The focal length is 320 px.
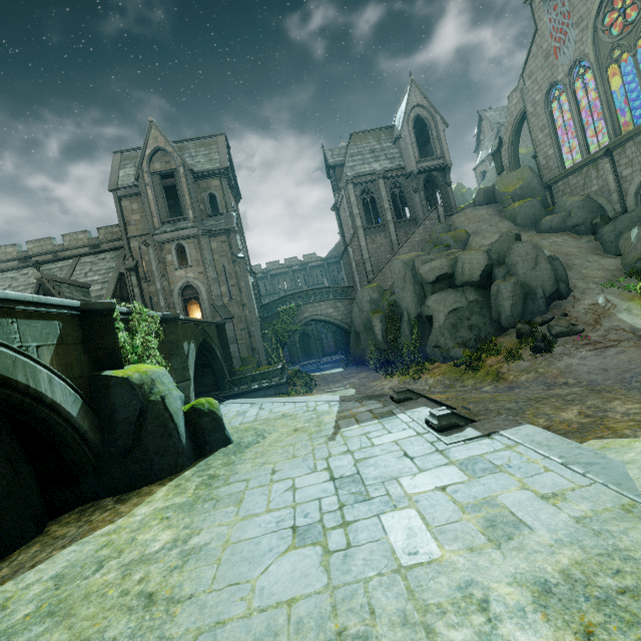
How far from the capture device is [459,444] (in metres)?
6.57

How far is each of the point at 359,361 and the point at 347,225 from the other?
55.2ft

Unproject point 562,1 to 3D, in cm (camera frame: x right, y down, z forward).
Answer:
(1753, -2313, 2323)

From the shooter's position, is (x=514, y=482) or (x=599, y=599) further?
(x=514, y=482)

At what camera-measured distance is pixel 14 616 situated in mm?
4391

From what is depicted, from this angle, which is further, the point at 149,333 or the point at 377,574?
the point at 149,333

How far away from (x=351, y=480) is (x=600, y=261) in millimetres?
21112

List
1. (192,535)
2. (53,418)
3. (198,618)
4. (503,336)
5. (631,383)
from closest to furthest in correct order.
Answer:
(198,618), (192,535), (53,418), (631,383), (503,336)

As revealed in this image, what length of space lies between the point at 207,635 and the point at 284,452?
4.88 metres

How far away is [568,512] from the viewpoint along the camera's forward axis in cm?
403

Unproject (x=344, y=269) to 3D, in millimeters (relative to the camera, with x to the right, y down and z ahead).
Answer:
(2919, -6273, 39750)

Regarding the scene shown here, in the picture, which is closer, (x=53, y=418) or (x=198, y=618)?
(x=198, y=618)

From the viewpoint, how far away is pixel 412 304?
77.7 feet

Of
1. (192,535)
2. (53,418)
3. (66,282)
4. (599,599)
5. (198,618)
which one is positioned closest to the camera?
(599,599)

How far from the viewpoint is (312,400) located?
1349 centimetres

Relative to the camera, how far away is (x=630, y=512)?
3.82m

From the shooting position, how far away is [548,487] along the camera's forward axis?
182 inches

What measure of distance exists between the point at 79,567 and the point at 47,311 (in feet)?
17.6

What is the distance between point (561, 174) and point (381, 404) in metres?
27.1

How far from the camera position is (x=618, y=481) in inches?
171

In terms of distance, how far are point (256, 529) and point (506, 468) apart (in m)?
4.22

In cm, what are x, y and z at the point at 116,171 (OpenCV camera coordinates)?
(-1751, -1278, 2753)

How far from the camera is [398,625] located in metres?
3.08
